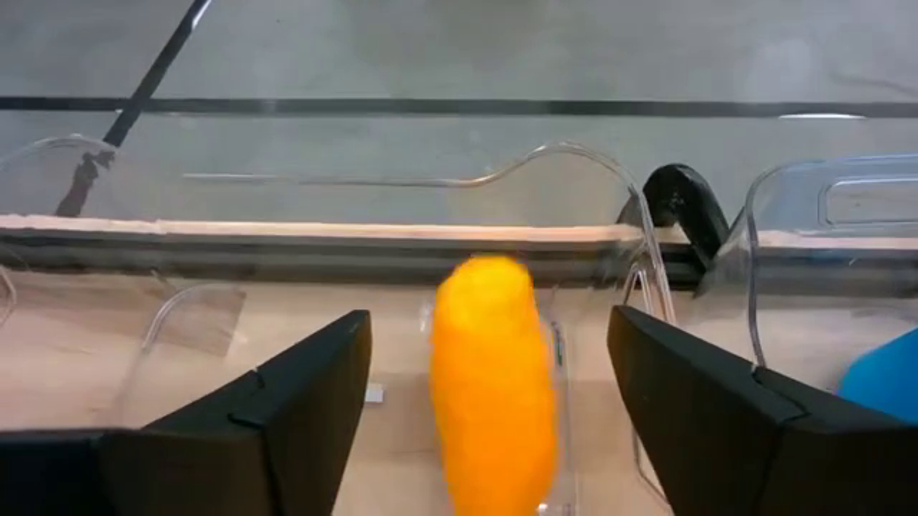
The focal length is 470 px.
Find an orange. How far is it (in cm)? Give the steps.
Location: (492, 393)
Endpoints: (432, 394), (551, 381)
Size in pixels = √((551 - 432)² + (394 - 381)²) = 120 px
True size ≈ 5.0 cm
Distance from the camera = focal length × true size / size in pixels = 470 × 5.0 / 120 = 19.6 cm
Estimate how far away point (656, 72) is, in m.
1.71
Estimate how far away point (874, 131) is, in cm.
152.0
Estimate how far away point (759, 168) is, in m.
1.44
